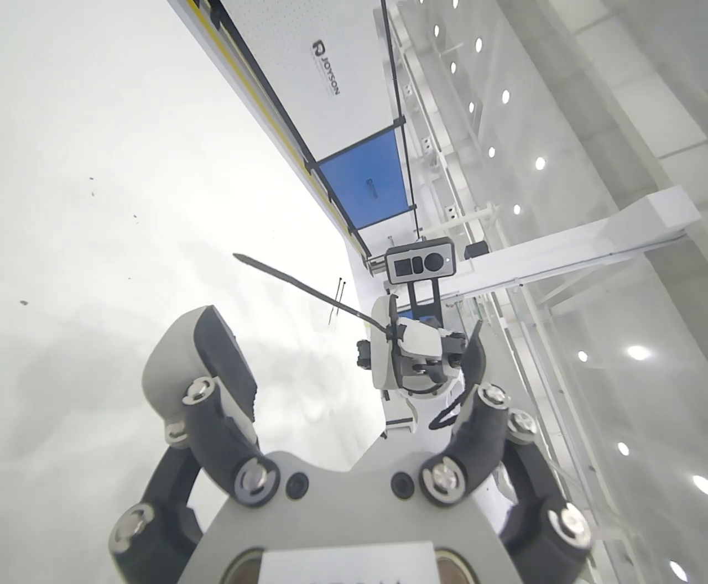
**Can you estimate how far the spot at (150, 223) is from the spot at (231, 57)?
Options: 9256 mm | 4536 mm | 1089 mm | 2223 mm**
2223 mm

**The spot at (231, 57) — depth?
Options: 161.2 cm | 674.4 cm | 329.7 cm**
161.2 cm

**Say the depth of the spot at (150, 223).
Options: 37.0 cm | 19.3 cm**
19.3 cm

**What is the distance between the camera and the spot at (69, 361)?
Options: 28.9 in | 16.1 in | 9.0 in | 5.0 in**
5.0 in

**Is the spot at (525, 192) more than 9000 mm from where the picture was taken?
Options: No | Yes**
No

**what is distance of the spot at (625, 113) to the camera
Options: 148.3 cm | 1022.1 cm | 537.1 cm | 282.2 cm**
282.2 cm

